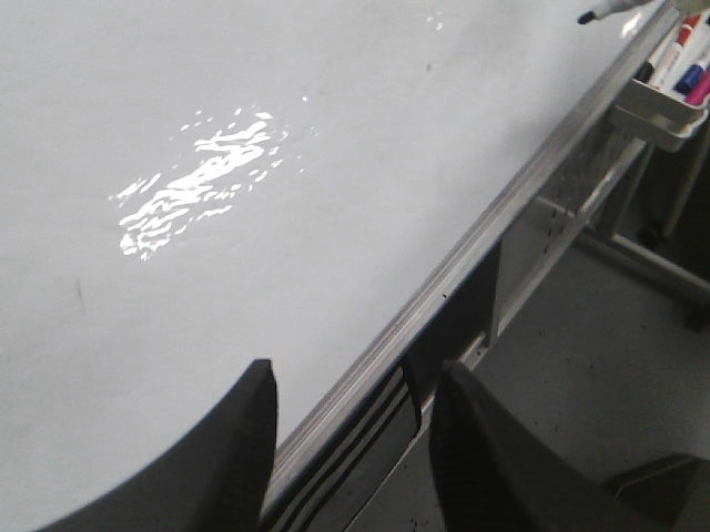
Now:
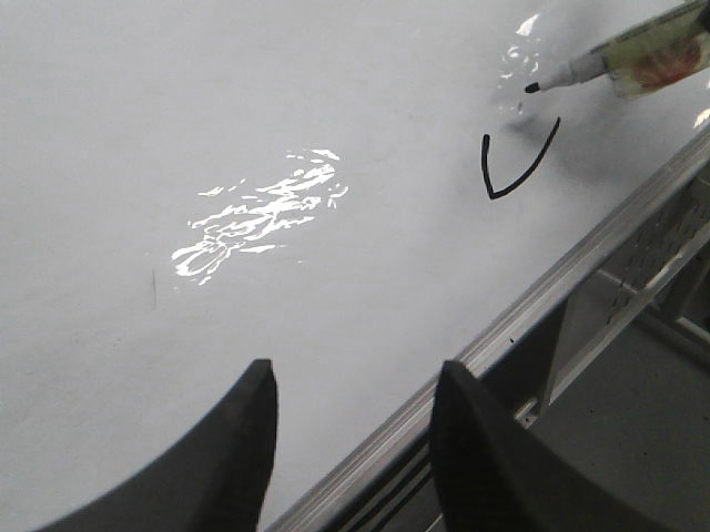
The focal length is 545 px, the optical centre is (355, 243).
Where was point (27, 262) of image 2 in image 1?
out of view
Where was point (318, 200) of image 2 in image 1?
[238, 186]
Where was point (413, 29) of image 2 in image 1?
[313, 0]
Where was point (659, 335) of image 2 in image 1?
[597, 253]
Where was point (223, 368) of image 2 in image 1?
[164, 364]
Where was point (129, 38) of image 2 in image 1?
[11, 45]
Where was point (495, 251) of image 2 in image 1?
[419, 213]
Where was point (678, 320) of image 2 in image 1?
[613, 238]
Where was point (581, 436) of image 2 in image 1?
[533, 356]
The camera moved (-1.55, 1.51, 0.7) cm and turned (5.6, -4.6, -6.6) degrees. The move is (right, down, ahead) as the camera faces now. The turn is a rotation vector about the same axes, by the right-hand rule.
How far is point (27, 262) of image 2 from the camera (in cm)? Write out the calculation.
Same point in image 1: out of view, so can't triangulate
Depth by eye ≈ 21.9 cm
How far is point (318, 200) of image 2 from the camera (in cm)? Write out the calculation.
Same point in image 1: (238, 186)
Lens distortion: small
Corrected for the turn = (238, 186) rotated by (-5.6, 4.6, 6.6) degrees = (288, 229)
Disparity in x = 288 - 318 = -30 px
Pixels from centre = 288 - 355 = -67 px
Depth = (focal length · move right - pixels from centre · move ahead) / disparity = (545 · (-1.55) - (-67) · 0.7) / (-30) = (-844.75 - (-46.9)) / (-30) = -797.85 / (-30) = 26.6 cm
